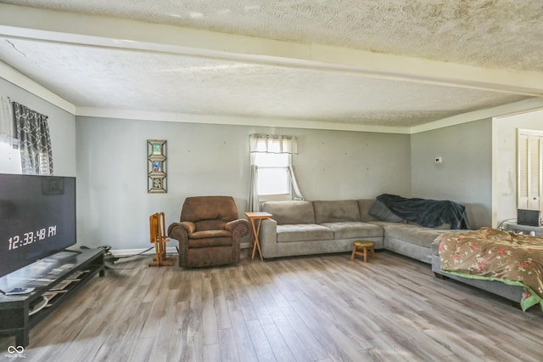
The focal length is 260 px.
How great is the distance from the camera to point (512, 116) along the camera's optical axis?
4.49 m

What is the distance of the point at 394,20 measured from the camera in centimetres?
187

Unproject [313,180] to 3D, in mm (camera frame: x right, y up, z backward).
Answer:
(858, 9, -5258)

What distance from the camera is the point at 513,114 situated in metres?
3.95

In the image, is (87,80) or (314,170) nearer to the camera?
(87,80)

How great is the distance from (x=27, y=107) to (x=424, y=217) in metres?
5.84

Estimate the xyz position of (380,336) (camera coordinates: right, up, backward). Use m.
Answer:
(0.87, -1.23, -2.05)

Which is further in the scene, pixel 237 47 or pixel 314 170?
pixel 314 170

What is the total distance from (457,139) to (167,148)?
5267 mm

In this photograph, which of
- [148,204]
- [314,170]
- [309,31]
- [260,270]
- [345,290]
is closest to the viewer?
[309,31]

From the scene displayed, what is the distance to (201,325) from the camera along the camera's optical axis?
87.1 inches

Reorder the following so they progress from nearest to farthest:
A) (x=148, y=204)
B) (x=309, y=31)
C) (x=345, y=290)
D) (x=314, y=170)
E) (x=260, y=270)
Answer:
(x=309, y=31), (x=345, y=290), (x=260, y=270), (x=148, y=204), (x=314, y=170)

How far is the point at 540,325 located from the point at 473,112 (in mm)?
3501

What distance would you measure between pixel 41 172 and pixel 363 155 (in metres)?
5.41

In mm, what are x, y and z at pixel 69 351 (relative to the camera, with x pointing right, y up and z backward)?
(-1467, -1238, -1873)

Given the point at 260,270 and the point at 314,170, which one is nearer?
the point at 260,270

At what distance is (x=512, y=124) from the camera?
14.9 feet

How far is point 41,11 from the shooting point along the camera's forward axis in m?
1.74

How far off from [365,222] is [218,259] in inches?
117

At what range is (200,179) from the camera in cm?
464

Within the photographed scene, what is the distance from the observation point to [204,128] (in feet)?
15.3

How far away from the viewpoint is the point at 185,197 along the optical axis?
4562 millimetres

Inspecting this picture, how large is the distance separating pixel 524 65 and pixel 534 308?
2444 millimetres
